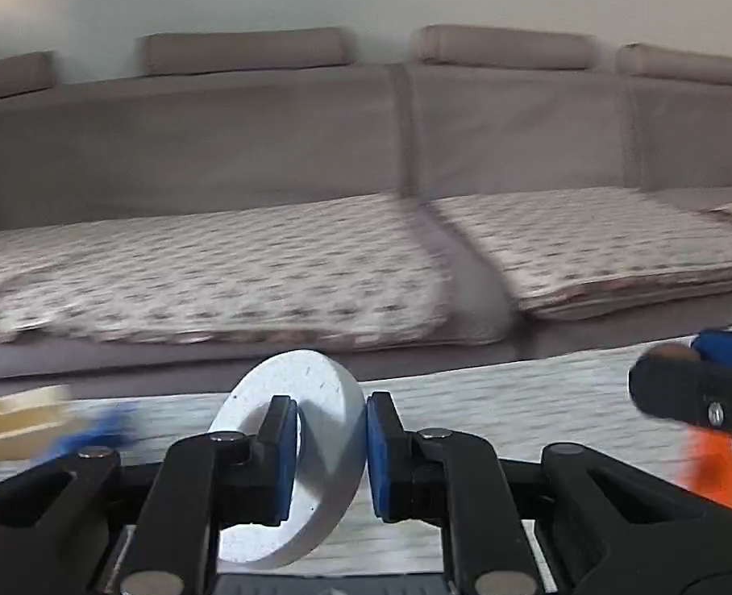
What's the z-distance of the spot at pixel <706, 38> from the camera? In m, please. Answer: Around 1.61 m
Which is farther out, the spot at pixel <185, 177> or the spot at pixel <478, 491>? Answer: The spot at pixel <185, 177>
Does the spot at pixel <403, 262> appear closer to the camera than the spot at pixel <638, 174> in this picture? True or false? Answer: True
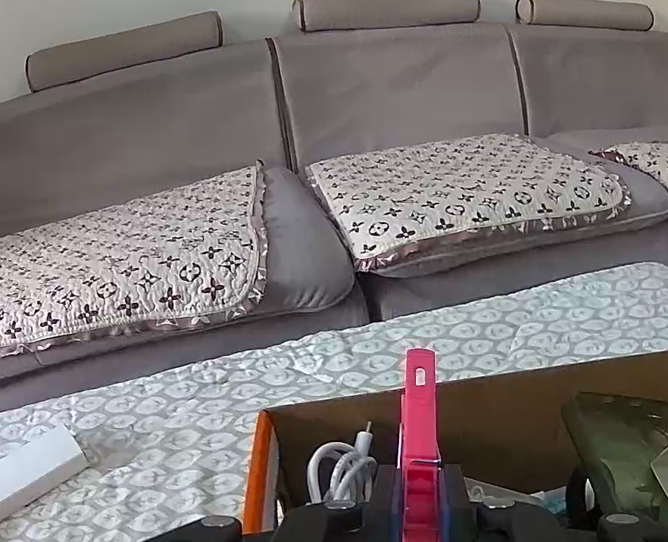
What's the z-distance of the spot at pixel <666, 51> from the camera? In m, please. Answer: Around 1.51 m
Which is farther out, the spot at pixel <60, 376> or the spot at pixel <325, 29>? Answer: The spot at pixel <325, 29>
Does the spot at pixel <326, 2> appear closer to the camera than the spot at pixel <108, 395> in this picture? True or false? Answer: False
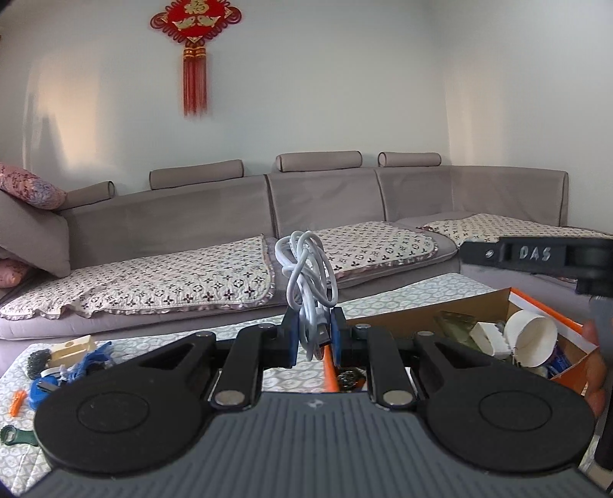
What's the z-distance of the spot at pixel <186, 188> from the camera? In m, please. Answer: Around 1.29 m
Which is farther out, the spot at pixel <392, 244> or the spot at pixel <377, 73>? Answer: The spot at pixel <377, 73>
Does the spot at pixel <327, 153> appear closer to the camera than the spot at pixel <352, 233> in this picture? True or false? Answer: False
